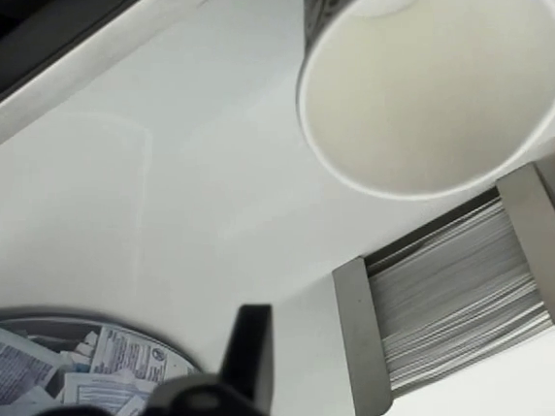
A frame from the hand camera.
What's the distance from my viewpoint to the cup located at column 436, row 84, in inches? Use a full sentence. The distance between the lens and the cup located at column 436, row 84 is 10.7 in.
Could you estimate how far the spot at column 223, row 264 is from the camera, in inches? Use a full sentence. The spot at column 223, row 264 lies at roughly 17.2 in from the camera.
How far from the camera would you say the spot at column 538, row 85 is, in inches? Use a full sentence. In this image, the depth of the spot at column 538, row 85 is roughly 9.2 in.
Would you say the spot at column 151, row 97 sits under 27 in away from the camera? Return a boolean. True
How far is the spot at column 298, row 378 from me, looking through this camera, in inches? Use a full sentence. The spot at column 298, row 378 has a depth from the camera of 20.6 in.
Report the point-to-point distance between the cup located at column 436, row 84 and the spot at column 538, row 85. Answer in inches. Reply in plain English. Straight-line distance, the cup located at column 436, row 84 to the spot at column 538, row 85: 1.8 in.
